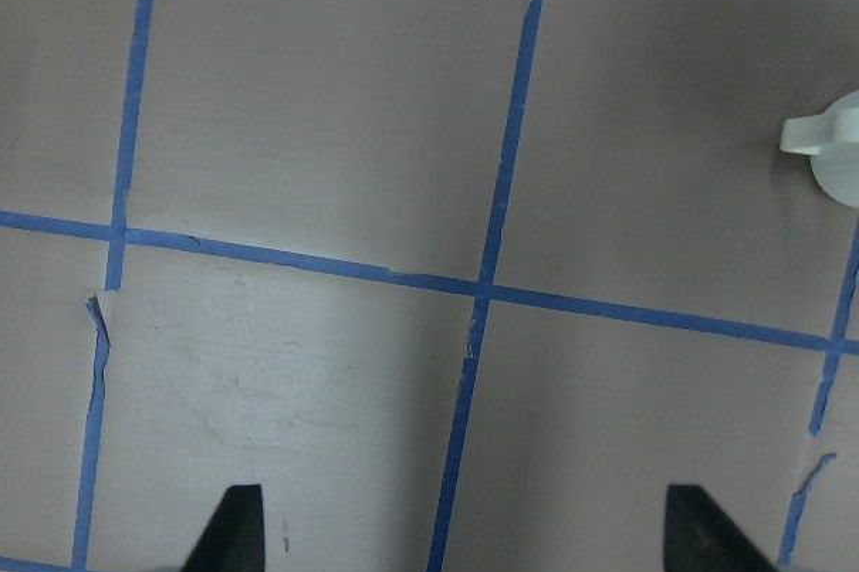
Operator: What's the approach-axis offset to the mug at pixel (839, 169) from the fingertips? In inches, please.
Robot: 11.0 inches along the approach axis.
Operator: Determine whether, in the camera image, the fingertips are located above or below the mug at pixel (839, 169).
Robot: The fingertips appear below the mug at pixel (839, 169) in the camera image.
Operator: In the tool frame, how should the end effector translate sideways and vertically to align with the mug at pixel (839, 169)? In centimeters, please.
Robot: You'd move 27.1 centimeters right and 9.1 centimeters up.
